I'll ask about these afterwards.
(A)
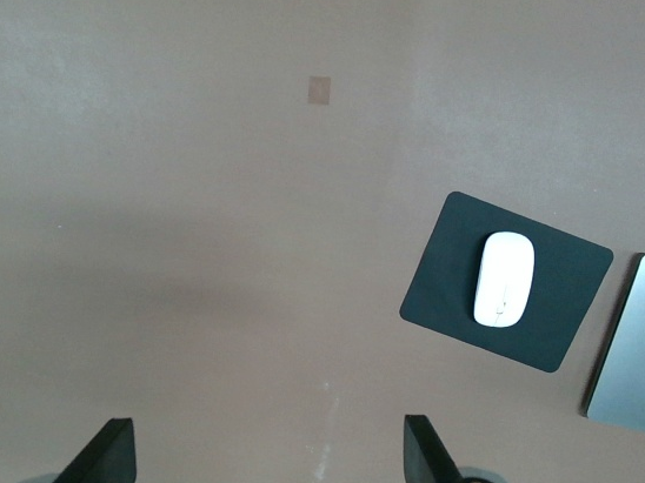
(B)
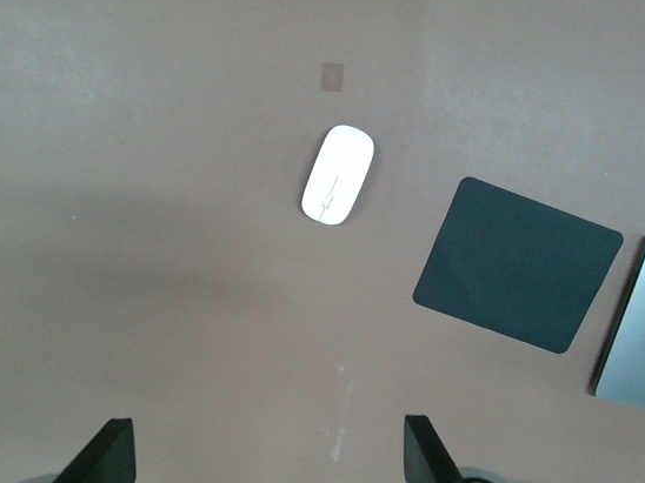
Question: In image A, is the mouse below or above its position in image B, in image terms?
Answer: below

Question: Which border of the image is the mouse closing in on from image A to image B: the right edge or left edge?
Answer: left edge

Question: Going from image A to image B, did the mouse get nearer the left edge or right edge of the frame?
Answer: left edge

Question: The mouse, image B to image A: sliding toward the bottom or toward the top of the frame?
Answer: toward the bottom

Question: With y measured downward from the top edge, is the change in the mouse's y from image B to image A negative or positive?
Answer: positive

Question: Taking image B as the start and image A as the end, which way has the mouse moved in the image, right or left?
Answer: right

